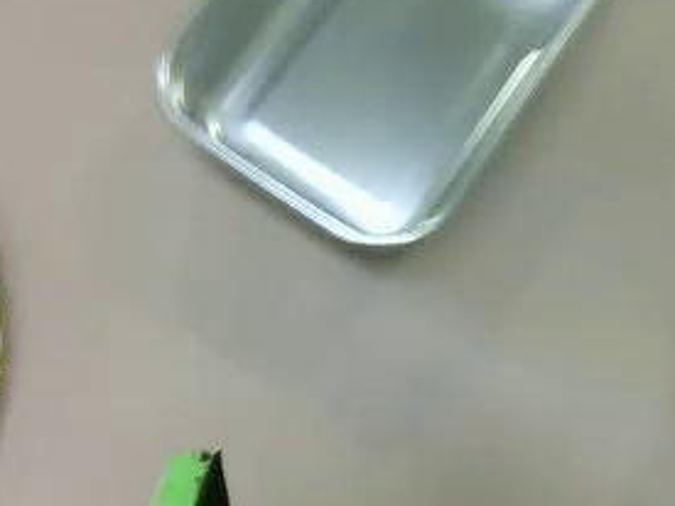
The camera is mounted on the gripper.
- depth at point 251,57 (meters): 0.376
- depth at point 595,472 (meters): 0.337
- depth at point 430,163 (meters): 0.362
- depth at point 347,104 (meters): 0.374
- depth at point 94,394 (meters): 0.351
- depth at point 177,335 (meters): 0.357
- point 263,465 distance from lens (meters): 0.353
- distance point 94,394 to point 595,472 (meters): 0.202
